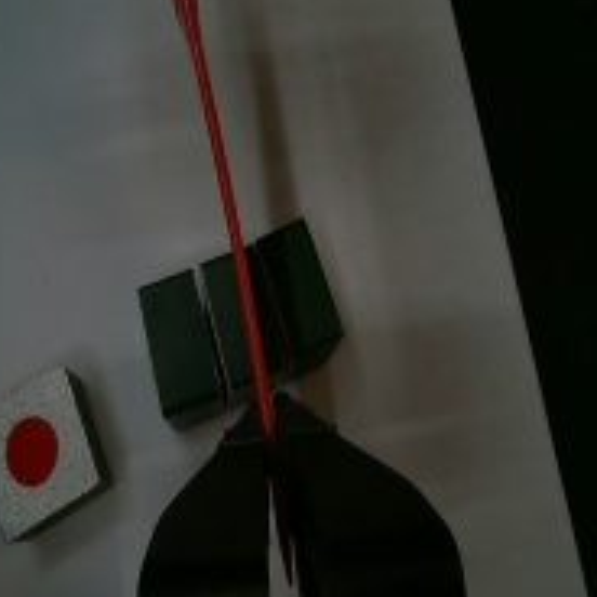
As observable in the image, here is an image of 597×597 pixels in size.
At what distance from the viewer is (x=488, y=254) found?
0.20m

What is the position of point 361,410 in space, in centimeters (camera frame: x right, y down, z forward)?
(2.3, 3.1, 18.4)

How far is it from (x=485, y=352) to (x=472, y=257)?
0.03 meters

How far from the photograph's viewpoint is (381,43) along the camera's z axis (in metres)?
0.22

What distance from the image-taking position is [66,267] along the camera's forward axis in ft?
0.61

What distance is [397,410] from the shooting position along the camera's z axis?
185 millimetres

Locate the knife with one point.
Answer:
(222, 183)

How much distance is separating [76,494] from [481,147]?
0.606 ft

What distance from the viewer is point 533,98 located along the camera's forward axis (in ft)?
0.73

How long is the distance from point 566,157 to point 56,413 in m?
0.21

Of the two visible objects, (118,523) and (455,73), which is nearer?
(118,523)

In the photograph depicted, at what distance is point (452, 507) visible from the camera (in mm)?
179

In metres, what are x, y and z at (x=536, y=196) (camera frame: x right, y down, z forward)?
(0.097, -0.031, 0.212)

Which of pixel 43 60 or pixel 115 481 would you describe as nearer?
pixel 115 481

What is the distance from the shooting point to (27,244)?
0.19m

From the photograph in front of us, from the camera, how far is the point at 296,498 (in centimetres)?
10.5

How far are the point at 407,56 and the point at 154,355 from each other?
5.76 inches
